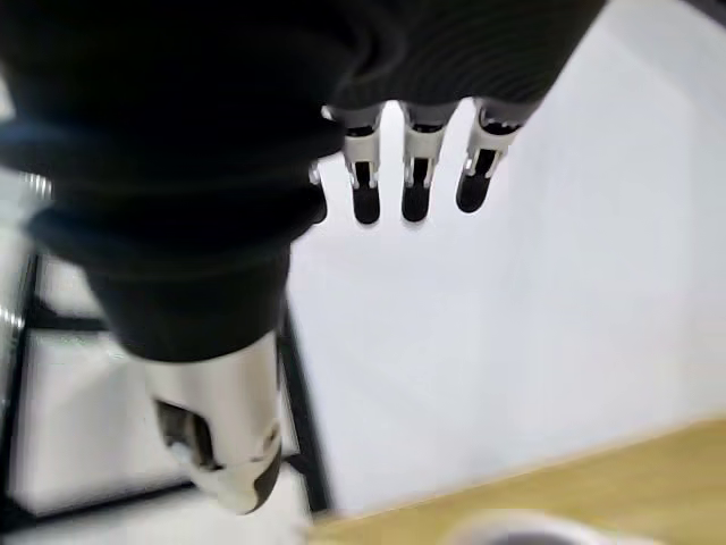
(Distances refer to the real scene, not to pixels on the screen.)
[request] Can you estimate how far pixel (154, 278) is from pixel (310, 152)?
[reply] 3cm
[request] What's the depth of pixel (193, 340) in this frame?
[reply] 6cm
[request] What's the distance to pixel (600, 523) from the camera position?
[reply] 20cm
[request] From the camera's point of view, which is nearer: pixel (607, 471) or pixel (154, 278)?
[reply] pixel (154, 278)
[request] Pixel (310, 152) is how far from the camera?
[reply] 6cm
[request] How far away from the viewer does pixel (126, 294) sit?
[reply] 5cm
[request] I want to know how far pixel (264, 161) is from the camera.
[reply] 5cm
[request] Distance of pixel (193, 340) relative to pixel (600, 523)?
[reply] 26cm
